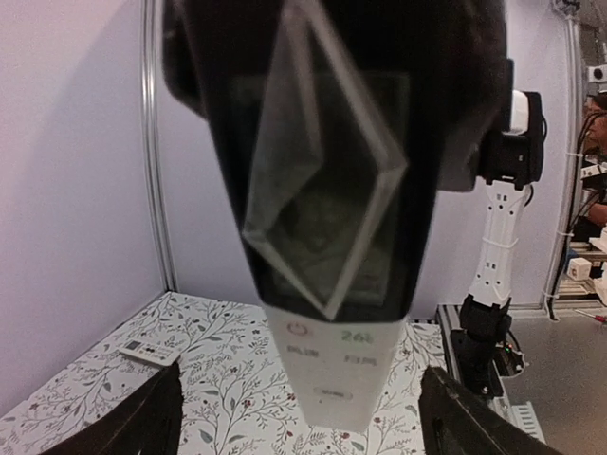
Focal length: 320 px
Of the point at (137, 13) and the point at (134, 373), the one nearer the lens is the point at (134, 373).
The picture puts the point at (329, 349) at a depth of 6.7 cm.
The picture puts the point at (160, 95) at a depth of 75.1 cm.
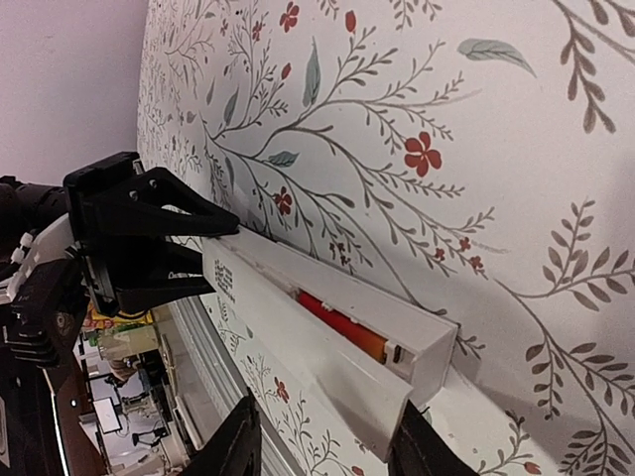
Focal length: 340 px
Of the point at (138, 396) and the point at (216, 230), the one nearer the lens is the point at (216, 230).
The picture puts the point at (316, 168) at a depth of 14.7 cm.
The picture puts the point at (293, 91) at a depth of 15.2 cm.
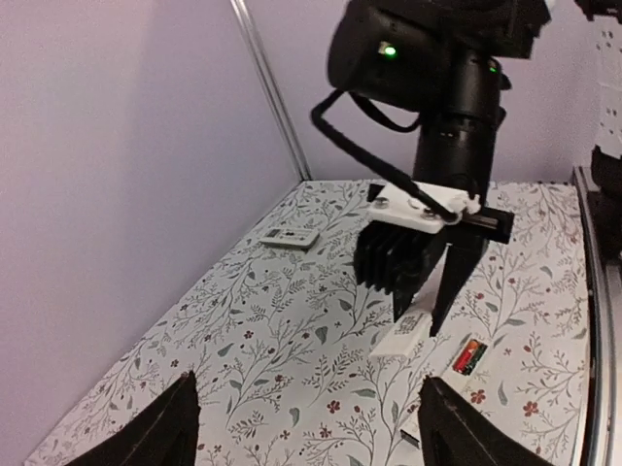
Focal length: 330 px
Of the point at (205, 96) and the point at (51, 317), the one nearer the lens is the point at (51, 317).
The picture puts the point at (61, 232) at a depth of 47.5 cm.
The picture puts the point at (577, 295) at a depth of 33.8 cm.
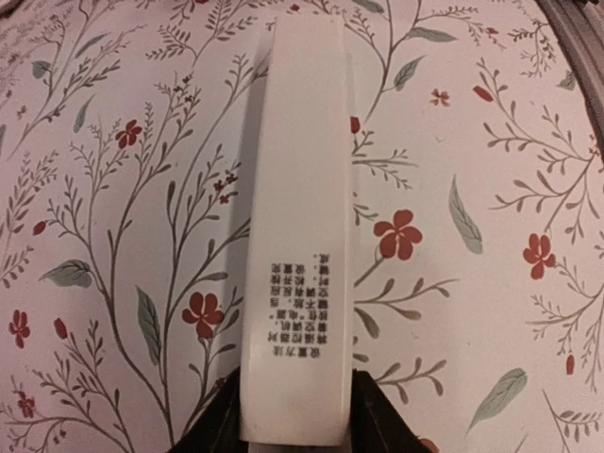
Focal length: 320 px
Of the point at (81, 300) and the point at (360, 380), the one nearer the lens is the point at (360, 380).
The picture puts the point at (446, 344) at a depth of 9.8 cm.
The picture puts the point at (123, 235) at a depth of 11.4 cm.
